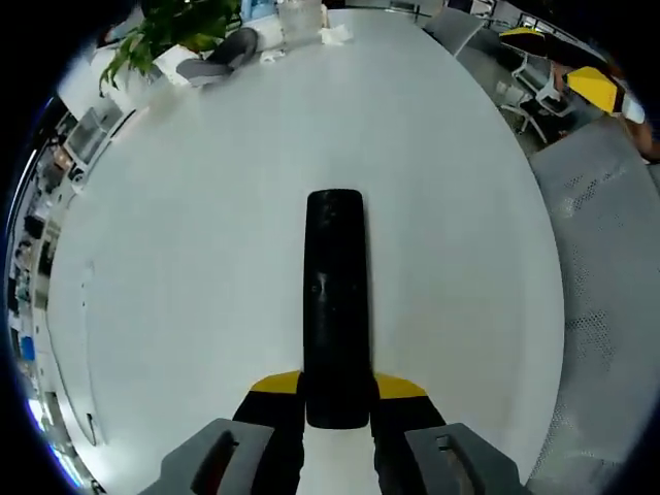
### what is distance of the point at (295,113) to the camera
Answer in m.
0.184

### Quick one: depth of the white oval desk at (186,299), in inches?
5.5

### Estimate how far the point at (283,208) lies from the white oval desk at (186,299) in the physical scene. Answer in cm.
10.6

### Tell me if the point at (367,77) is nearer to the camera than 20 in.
yes

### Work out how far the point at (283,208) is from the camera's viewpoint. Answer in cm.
15.3

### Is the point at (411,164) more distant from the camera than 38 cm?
no

